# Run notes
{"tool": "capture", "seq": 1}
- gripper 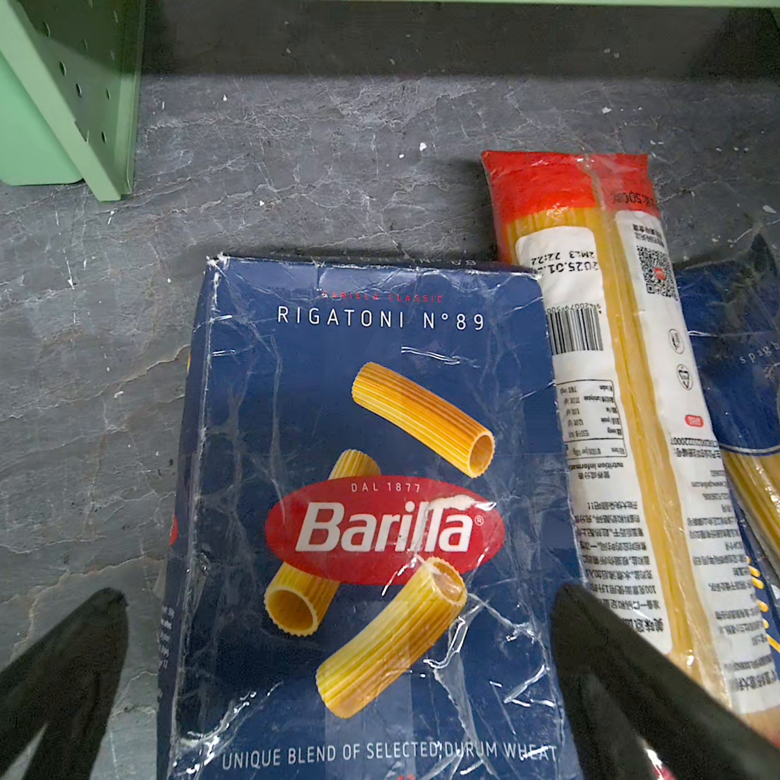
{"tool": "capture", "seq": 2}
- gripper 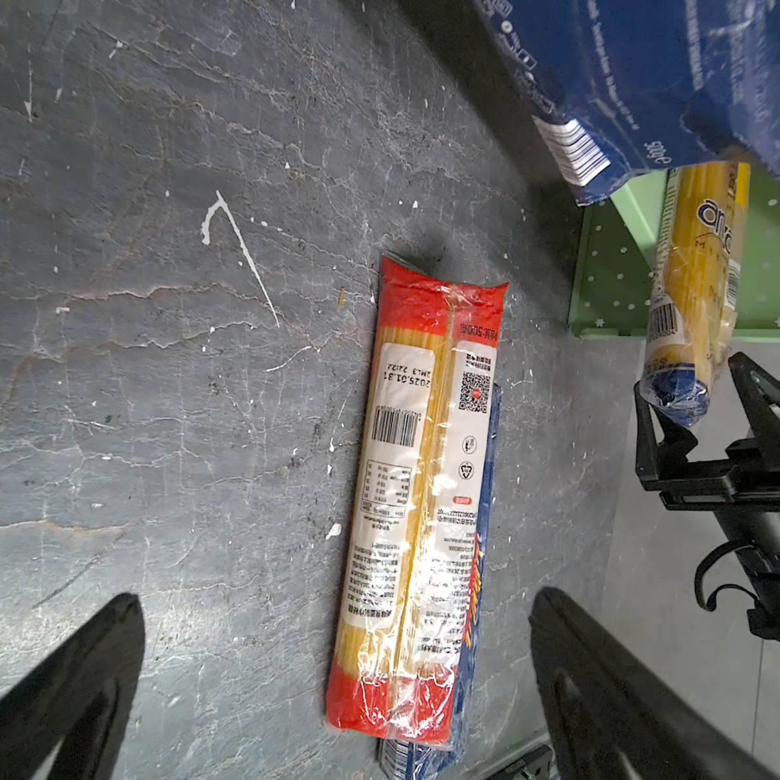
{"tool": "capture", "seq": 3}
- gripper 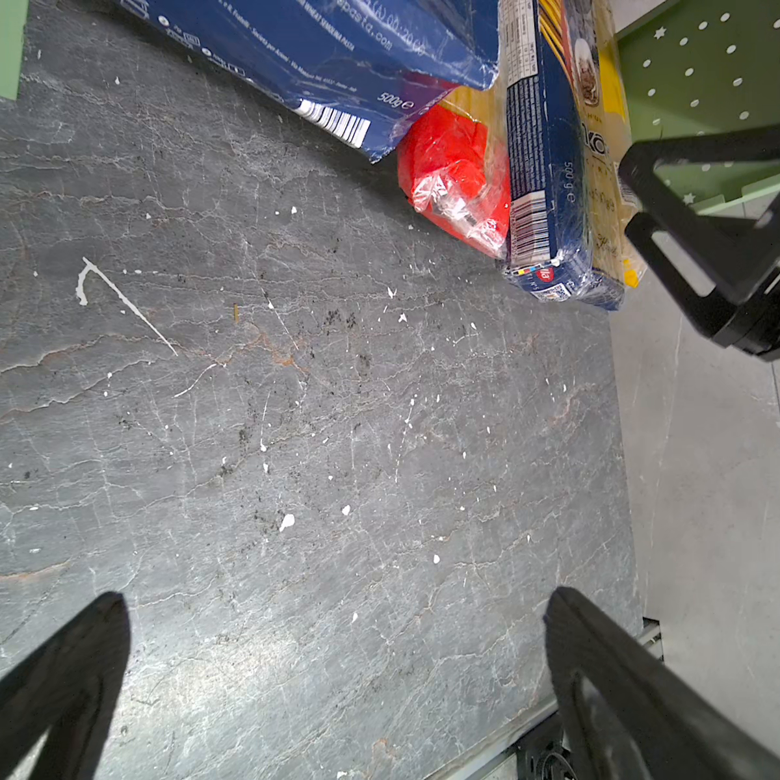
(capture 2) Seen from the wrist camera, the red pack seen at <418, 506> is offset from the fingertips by 52 mm to the right.
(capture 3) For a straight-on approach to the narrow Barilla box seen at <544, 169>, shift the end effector 121 mm to the right and 72 mm up.
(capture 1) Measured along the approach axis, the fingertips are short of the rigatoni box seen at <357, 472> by 70 mm.
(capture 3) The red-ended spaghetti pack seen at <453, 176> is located 194 mm from the end effector's fingertips.
